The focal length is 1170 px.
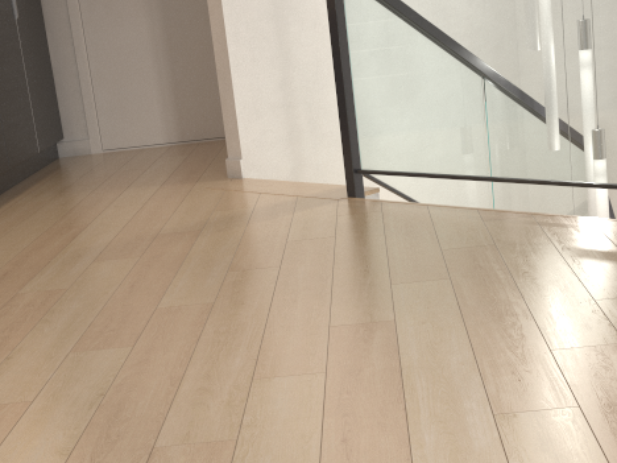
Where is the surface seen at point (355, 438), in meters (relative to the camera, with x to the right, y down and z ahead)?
(0.10, 0.43, 2.38)

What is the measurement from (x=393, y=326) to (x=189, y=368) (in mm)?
559

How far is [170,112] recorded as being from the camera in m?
7.36

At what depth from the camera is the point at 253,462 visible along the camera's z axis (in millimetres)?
2325

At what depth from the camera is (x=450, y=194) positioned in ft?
17.8

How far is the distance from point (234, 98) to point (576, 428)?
3690mm

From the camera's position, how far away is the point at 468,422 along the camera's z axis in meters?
2.39

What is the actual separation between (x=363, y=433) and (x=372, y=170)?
8.43 ft

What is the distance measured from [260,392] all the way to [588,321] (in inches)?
34.4

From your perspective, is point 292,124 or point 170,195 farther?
point 292,124

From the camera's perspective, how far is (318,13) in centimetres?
605

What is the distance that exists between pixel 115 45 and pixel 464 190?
110 inches

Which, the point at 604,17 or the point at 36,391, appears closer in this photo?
the point at 36,391

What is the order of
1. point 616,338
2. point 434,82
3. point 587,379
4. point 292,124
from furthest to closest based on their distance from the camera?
point 292,124, point 434,82, point 616,338, point 587,379

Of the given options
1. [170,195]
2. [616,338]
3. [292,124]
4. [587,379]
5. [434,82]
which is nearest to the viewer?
[587,379]

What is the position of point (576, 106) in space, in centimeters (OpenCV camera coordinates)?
(94, -44, 408)

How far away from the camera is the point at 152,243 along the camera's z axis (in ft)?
14.9

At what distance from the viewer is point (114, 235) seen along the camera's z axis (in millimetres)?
4767

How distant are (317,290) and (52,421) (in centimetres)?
109

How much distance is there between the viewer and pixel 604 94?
13.1 ft

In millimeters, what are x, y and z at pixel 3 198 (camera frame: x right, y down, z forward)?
(-1567, -167, 6056)

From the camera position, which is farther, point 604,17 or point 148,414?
point 604,17

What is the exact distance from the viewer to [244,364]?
2.94 m
